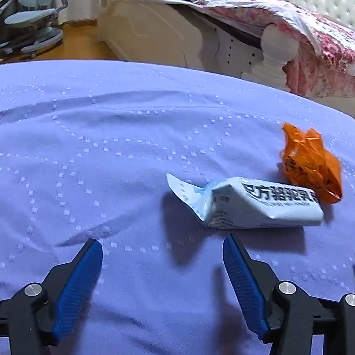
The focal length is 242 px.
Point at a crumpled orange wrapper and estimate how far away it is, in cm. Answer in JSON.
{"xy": [311, 161], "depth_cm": 13.7}
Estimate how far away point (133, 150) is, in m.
0.173
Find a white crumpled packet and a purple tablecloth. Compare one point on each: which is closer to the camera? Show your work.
White crumpled packet: at (252, 203), depth ≈ 12.3 cm
Purple tablecloth: at (0, 152), depth ≈ 16.0 cm
Comparison: 12.3 < 16.0
Answer: white crumpled packet
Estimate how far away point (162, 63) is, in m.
0.989
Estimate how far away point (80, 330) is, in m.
0.095
